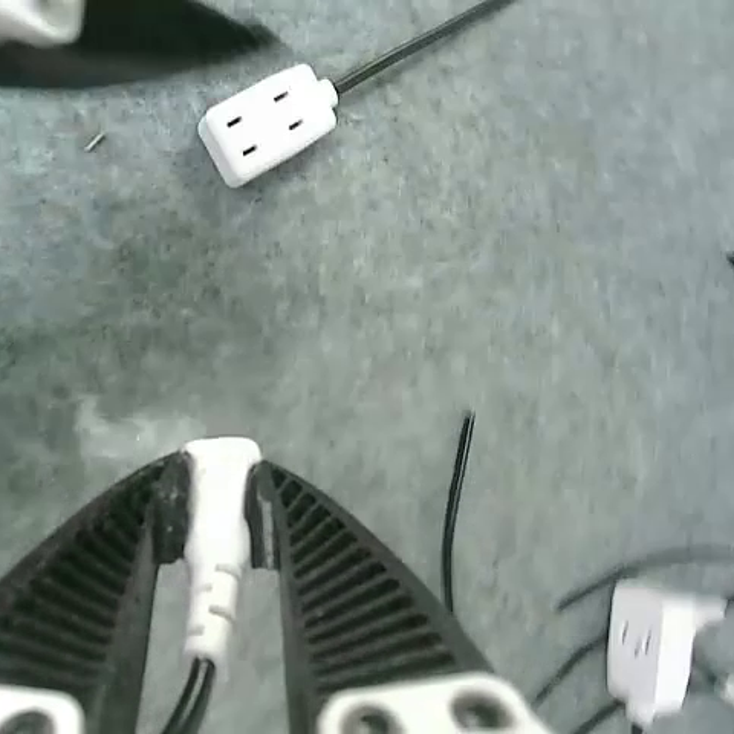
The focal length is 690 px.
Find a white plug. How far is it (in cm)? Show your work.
Location: (216, 549)
Endpoints: (185, 554), (248, 553)
Span in the image = sqrt((248 - 185)^2 + (554 - 553)^2) = 63 px
True span: about 1.1 cm
Depth = focal length * true span / span in the image = 690 * 1.1 / 63 = 12.0 cm
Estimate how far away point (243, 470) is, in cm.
13.7
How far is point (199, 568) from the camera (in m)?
0.121
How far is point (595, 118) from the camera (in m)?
0.344
